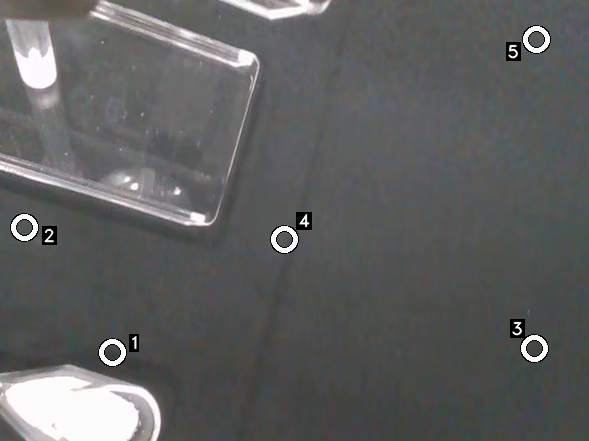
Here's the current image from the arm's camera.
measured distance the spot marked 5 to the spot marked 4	205 mm.
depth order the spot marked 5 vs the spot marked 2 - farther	The spot marked 5.
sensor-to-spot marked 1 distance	303 mm.
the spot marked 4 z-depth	337 mm.
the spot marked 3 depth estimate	359 mm.
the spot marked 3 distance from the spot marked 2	265 mm.
